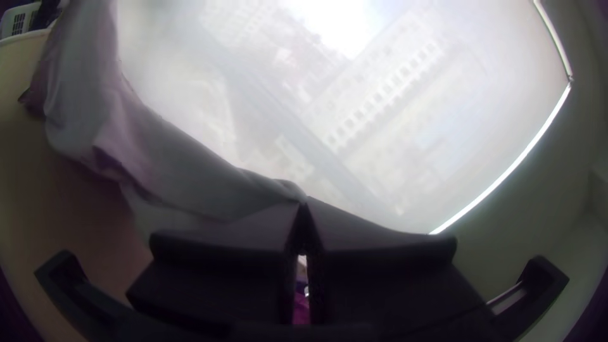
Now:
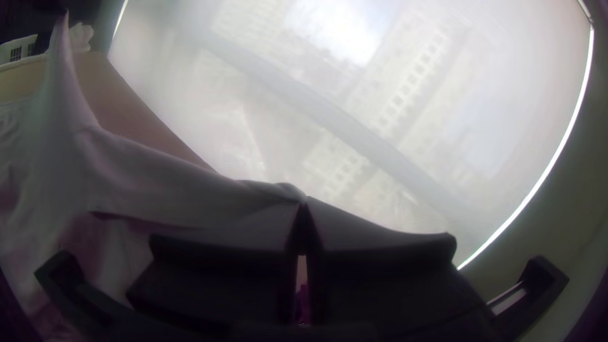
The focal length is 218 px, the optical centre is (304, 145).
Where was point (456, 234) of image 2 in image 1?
hidden
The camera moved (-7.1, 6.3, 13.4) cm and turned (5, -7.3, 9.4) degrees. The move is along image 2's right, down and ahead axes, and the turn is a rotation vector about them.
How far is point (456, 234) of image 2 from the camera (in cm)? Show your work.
Same point in image 1: hidden, so can't triangulate
Depth by eye ≈ 50.8 cm
